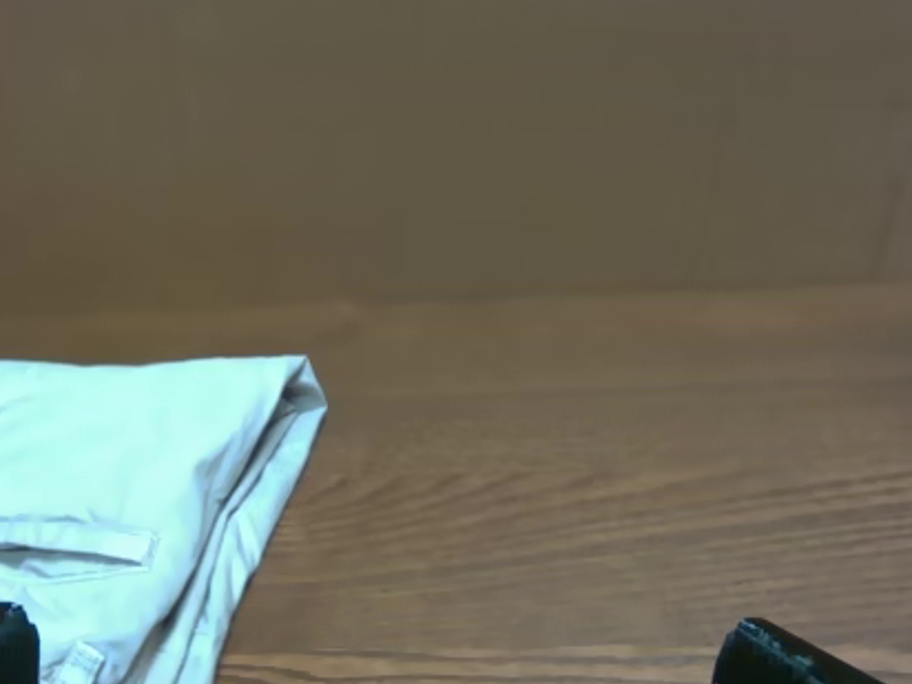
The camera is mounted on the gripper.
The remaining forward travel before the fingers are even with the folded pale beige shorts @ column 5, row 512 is 19.7 cm.
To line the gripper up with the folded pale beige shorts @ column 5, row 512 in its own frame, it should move 17.2 cm to the left and 12.1 cm down.
